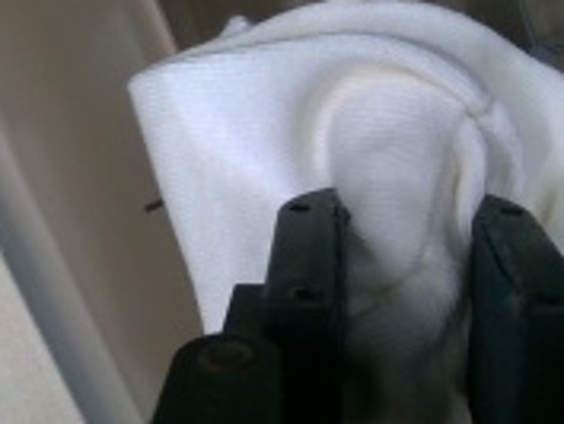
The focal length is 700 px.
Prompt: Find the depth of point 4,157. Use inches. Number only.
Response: 3.7

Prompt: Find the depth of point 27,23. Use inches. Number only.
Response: 4.3

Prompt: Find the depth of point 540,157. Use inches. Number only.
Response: 3.5

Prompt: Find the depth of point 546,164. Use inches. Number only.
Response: 3.5

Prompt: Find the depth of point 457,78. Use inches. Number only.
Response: 3.5

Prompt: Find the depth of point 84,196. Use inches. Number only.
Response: 4.3

